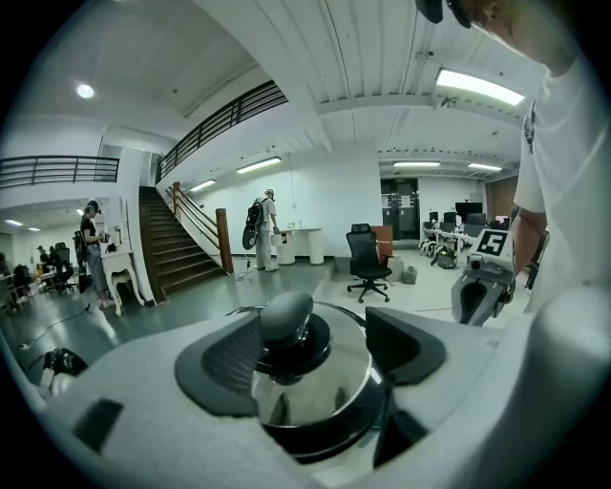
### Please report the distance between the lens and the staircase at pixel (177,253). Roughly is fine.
2.2 m

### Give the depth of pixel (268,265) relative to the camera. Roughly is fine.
2.7 m

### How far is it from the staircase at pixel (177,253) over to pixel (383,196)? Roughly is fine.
6.3 m

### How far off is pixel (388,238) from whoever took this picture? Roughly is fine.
2.6 m

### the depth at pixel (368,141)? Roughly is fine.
2.6 m

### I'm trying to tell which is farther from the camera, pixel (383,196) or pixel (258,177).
Pixel (383,196)

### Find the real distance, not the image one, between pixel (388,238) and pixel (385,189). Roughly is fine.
3.2 m

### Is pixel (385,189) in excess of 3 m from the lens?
Yes

